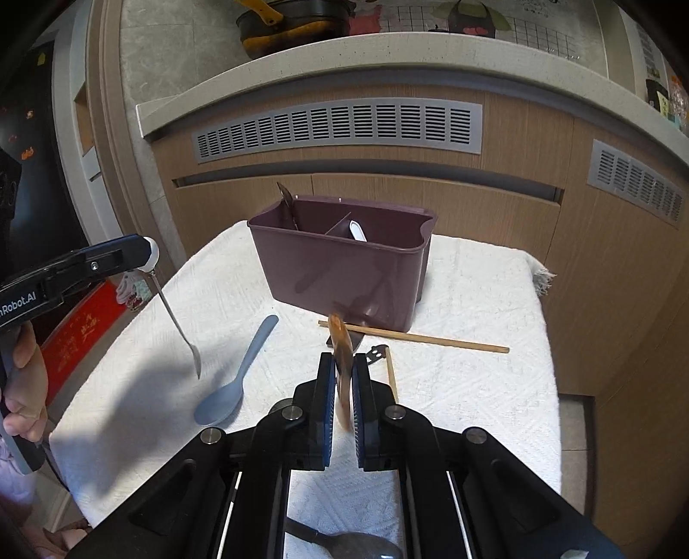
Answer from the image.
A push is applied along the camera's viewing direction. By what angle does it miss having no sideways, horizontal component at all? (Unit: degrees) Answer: 53°
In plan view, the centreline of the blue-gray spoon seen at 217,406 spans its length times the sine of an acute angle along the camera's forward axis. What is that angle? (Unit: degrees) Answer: 69°
